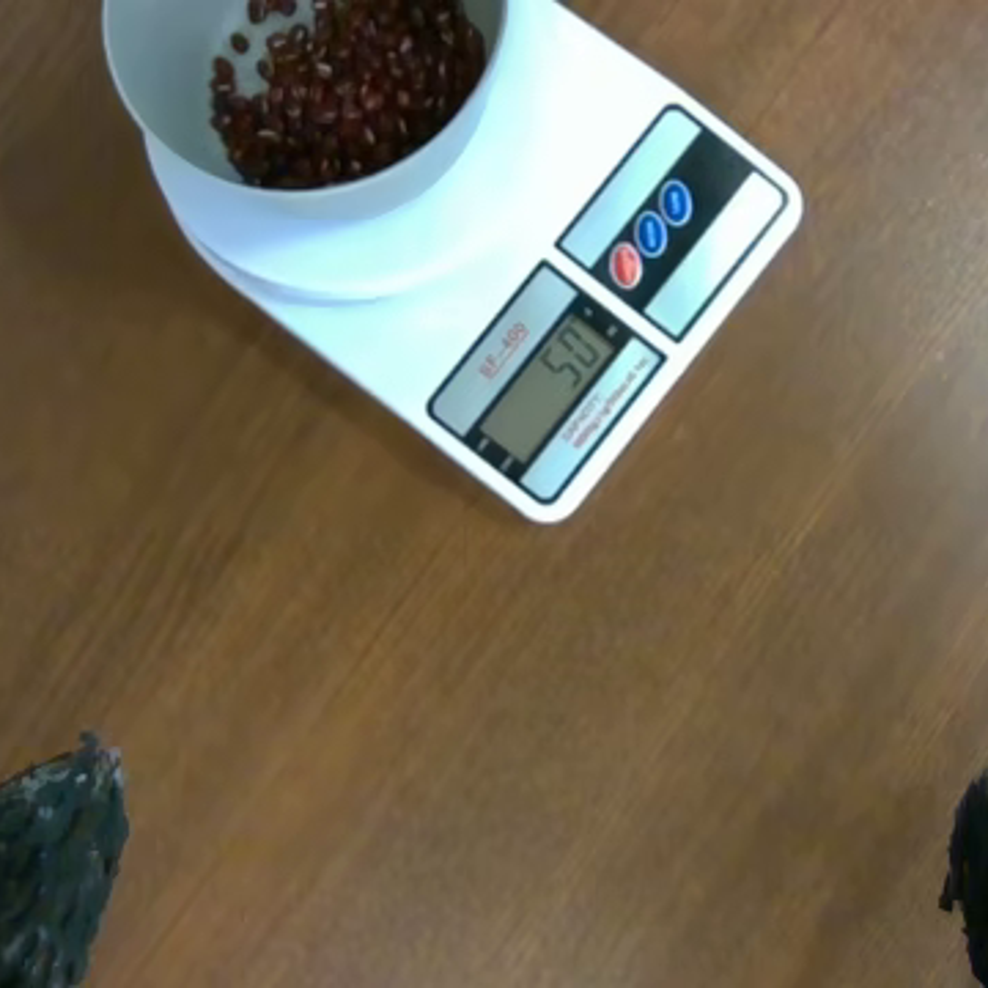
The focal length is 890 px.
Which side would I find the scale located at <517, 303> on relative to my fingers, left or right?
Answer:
left
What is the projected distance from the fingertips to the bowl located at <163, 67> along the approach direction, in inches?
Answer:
9.5
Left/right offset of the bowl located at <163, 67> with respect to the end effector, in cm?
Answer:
12.4 to the left
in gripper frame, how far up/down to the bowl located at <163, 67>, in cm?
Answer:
7.1 up
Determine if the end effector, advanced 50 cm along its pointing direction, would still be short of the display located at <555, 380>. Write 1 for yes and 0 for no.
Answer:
0
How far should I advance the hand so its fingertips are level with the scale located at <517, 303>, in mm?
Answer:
239
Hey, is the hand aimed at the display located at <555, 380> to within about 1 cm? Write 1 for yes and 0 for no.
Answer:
0
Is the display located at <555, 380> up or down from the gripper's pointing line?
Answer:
down
